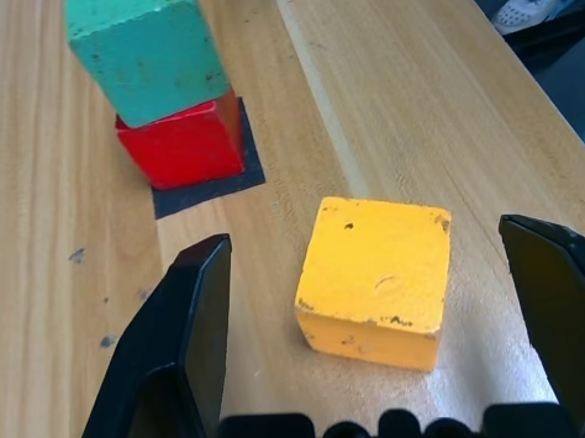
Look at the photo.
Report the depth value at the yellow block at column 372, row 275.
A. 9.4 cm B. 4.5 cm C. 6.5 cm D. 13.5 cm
D
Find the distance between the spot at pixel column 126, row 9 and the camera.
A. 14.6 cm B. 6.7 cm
A
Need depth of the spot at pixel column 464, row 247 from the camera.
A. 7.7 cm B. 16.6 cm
B
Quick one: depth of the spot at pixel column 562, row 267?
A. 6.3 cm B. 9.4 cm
B
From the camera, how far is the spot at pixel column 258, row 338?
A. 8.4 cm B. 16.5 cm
B
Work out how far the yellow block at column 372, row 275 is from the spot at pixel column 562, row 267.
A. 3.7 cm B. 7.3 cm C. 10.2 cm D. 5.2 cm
D
